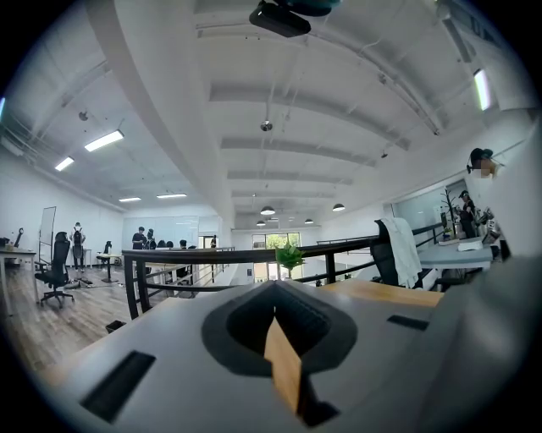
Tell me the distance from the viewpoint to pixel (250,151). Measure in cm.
345 cm
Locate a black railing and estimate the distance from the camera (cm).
(169,253), 72 cm
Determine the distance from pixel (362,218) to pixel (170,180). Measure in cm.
800 cm
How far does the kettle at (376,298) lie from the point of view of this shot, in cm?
no kettle in this image
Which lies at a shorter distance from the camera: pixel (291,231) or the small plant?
the small plant
